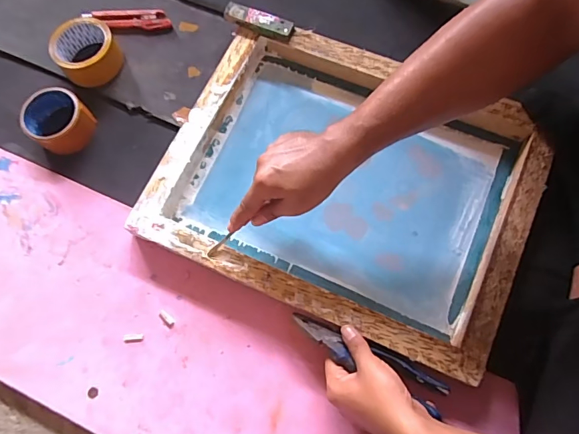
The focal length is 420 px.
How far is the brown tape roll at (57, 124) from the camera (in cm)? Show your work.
Edge pixels: (31, 95), (84, 147)
Actual size across the view ≈ 11.2 cm
Apparent size = √((84 - 31)² + (147 - 95)²) = 74 px
Depth = focal length × actual size / apparent size = 420 × 11.2 / 74 = 63.6 cm
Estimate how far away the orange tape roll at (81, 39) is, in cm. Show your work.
Edge pixels: (48, 52), (122, 52)
Actual size across the view ≈ 11.7 cm
Apparent size = 122 - 48 = 74 px
Depth = focal length × actual size / apparent size = 420 × 11.7 / 74 = 66.4 cm
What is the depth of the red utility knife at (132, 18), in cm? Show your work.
Edge pixels: (81, 16), (167, 16)
Actual size across the view ≈ 14.2 cm
Apparent size = 167 - 81 = 86 px
Depth = focal length × actual size / apparent size = 420 × 14.2 / 86 = 69.3 cm
